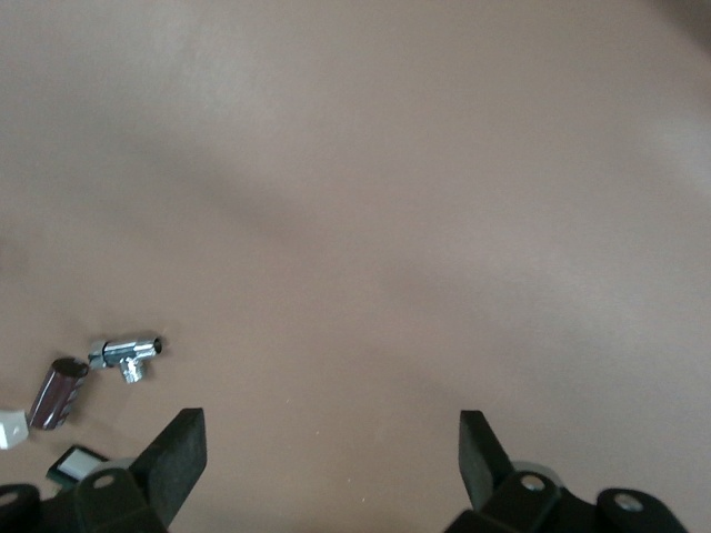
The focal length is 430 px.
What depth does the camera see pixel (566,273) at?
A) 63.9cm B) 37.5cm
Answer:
B
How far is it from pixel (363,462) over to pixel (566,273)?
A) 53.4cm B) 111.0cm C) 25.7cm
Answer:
C
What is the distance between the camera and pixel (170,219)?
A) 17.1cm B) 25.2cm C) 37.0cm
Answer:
C
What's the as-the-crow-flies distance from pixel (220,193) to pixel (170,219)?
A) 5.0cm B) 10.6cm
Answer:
A
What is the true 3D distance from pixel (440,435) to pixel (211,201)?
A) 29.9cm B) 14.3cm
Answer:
A
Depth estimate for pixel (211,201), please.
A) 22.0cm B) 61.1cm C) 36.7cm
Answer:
C
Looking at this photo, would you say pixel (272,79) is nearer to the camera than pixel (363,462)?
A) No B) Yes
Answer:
B
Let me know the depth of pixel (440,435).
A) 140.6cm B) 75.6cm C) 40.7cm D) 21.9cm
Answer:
C
